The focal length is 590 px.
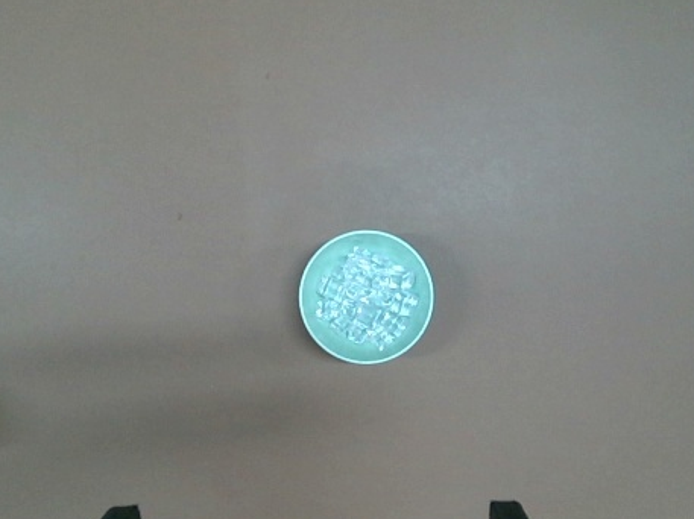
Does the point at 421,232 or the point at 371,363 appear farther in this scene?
the point at 421,232

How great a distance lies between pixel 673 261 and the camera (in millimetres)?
629

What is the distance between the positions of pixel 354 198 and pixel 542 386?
0.292 m

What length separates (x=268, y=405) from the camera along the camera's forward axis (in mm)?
644

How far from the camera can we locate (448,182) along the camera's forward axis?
63.3 centimetres

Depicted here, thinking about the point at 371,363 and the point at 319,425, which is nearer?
the point at 371,363

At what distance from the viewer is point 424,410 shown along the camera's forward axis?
2.099ft

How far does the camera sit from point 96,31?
63.7 cm

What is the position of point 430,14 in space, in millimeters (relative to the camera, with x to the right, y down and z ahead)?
(87, -255, 628)

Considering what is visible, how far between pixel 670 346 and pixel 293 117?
0.479 metres

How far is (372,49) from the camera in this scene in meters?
0.631

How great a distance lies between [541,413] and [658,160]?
300 mm

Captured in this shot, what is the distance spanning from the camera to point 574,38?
2.051ft

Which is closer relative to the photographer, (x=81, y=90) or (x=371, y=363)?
(x=371, y=363)

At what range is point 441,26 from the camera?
62.8 cm

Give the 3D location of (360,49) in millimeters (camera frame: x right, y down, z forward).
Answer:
(15, -220, 631)

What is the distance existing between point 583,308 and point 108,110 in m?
0.554

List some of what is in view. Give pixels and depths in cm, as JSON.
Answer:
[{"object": "bowl", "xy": [369, 296], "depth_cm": 61.5}]
